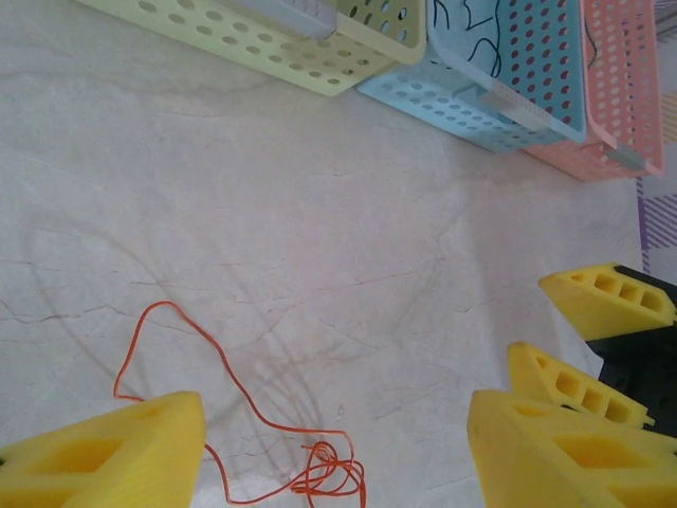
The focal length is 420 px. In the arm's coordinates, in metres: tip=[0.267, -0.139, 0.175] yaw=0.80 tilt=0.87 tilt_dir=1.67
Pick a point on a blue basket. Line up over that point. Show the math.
Blue basket: at (499, 84)
Where the gripper would land: (151, 363)
Gap right in the image ≈ 0.191 m
Gap up in the image ≈ 0.182 m
Image right, in the arm's axes = (cos(yaw), sin(yaw)) = (cos(0.80), sin(0.80)) = (0.697, 0.717)
Image up, in the arm's axes = (-sin(yaw), cos(yaw)) = (-0.717, 0.697)
Move = gap right × image right + gap up × image up = 0.191 × (0.697, 0.717) + 0.182 × (-0.717, 0.697) = (0.003, 0.264) m
New position = tip + move = (0.267, -0.139) + (0.003, 0.264) = (0.270, 0.125) m
Distance to move = √(0.003² + 0.264²) = 0.264 m
Lined up to begin with (within 0.02 m)? 0.264 ≥ 0.02, so no
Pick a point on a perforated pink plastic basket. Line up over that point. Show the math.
Perforated pink plastic basket: at (621, 147)
Where the gripper would land: (151, 363)
Gap right in the image ≈ 0.403 m
Gap up in the image ≈ 0.192 m
Image right, in the arm's axes = (cos(yaw), sin(yaw)) = (cos(0.80), sin(0.80)) = (0.697, 0.717)
Image up, in the arm's axes = (-sin(yaw), cos(yaw)) = (-0.717, 0.697)
Move = gap right × image right + gap up × image up = 0.403 × (0.697, 0.717) + 0.192 × (-0.717, 0.697) = (0.143, 0.423) m
New position = tip + move = (0.267, -0.139) + (0.143, 0.423) = (0.410, 0.284) m
Distance to move = √(0.143² + 0.423²) = 0.447 m
Lined up to begin with (within 0.02 m)? 0.447 ≥ 0.02, so no
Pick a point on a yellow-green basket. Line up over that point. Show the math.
Yellow-green basket: at (379, 34)
Where the gripper would land: (151, 363)
Gap right in the image ≈ 0.080 m
Gap up in the image ≈ 0.171 m
Image right, in the arm's axes = (cos(yaw), sin(yaw)) = (cos(0.80), sin(0.80)) = (0.697, 0.717)
Image up, in the arm's axes = (-sin(yaw), cos(yaw)) = (-0.717, 0.697)
Move = gap right × image right + gap up × image up = 0.080 × (0.697, 0.717) + 0.171 × (-0.717, 0.697) = (-0.067, 0.177) m
New position = tip + move = (0.267, -0.139) + (-0.067, 0.177) = (0.200, 0.038) m
Distance to move = √((-0.067)² + 0.177²) = 0.189 m
Lined up to begin with (within 0.02 m)? 0.189 ≥ 0.02, so no
